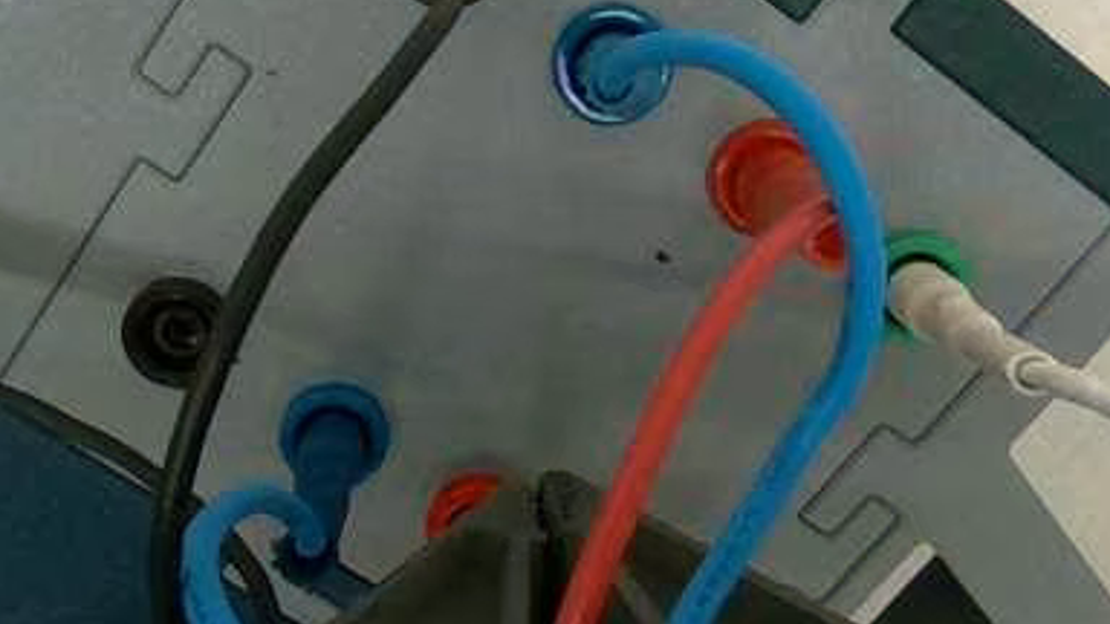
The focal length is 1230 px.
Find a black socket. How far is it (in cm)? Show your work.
Position in the image: (171, 313)
Opposite edges: (148, 377), (184, 279)
Size in pixels = sqrt((184 - 148)**2 + (377 - 279)**2) = 104 px
Physical size ~ 1.3 cm
Depth = focal length * physical size / size in pixels = 1230 * 1.3 / 104 = 15.4 cm
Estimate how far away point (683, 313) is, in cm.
15.2
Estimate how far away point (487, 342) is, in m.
0.154
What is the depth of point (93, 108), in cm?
14.5
